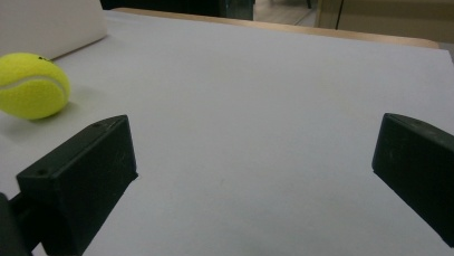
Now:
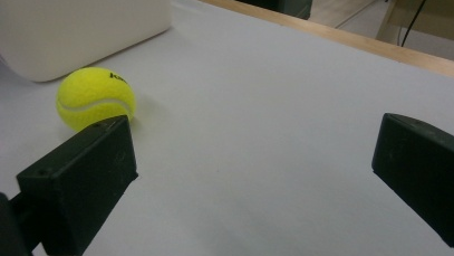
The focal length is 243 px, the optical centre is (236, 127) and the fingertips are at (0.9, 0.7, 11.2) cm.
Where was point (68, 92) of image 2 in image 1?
out of view
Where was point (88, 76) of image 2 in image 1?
[15, 57]
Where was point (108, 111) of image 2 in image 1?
[39, 87]
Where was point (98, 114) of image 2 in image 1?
[29, 90]
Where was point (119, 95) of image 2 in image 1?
[50, 73]
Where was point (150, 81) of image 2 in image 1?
[87, 75]
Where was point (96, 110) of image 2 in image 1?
[26, 86]
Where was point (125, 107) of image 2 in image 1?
[57, 85]
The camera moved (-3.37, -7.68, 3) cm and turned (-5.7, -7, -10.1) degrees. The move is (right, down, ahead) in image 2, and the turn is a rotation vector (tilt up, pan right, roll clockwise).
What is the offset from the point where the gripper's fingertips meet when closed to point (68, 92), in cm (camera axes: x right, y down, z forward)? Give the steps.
Same point in image 1: out of view, so can't triangulate
Depth: about 20.3 cm
Right of the camera = (x - centre x) * depth / focal length = (68 - 236) * 20.3 / 243 = -14.0 cm
Down from the camera = (y - centre y) * depth / focal length = (92 - 127) * 20.3 / 243 = -2.9 cm
Offset = (right, down, depth) - fingertips = (-14.0, -2.9, 20.3) - (0.9, 0.7, 11.2) = (-14.9, -3.6, 9.1) cm
If I closed now, would that point be between the fingertips? no
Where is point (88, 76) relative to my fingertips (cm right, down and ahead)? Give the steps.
Same point in image 1: (15, 57)
Lens distortion: small
Corrected for the turn = (15, 57) rotated by (5.7, 7, 10.1) degrees = (73, 4)
Parallax in y = 4 - 76 = -72 px
Pixels from centre = 4 - 127 = -123 px
Depth = (focal length * move down - pixels from centre * move ahead) / parallax = (243 * (-7.68) - (-123) * 3) / (-72) = (-1866.24 - (-369)) / (-72) = -1497.24 / (-72) = 20.8 cm
Right of the camera = (x - centre x) * depth / focal length = (88 - 236) * 20.8 / 243 = -12.7 cm
Down from the camera = (y - centre y) * depth / focal length = (76 - 127) * 20.8 / 243 = -4.4 cm
Offset = (right, down, depth) - fingertips = (-12.7, -4.4, 20.8) - (0.9, 0.7, 11.2) = (-13.6, -5.1, 9.6) cm
If I closed now, would that point be between the fingertips? no
